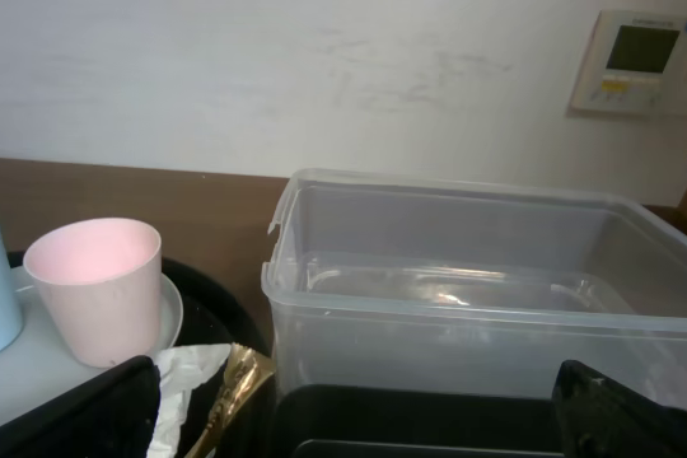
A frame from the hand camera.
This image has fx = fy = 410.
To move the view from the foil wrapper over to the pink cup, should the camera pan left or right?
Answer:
left
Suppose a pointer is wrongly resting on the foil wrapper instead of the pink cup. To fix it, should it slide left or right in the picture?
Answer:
left
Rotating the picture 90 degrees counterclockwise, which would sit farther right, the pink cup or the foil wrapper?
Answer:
the foil wrapper
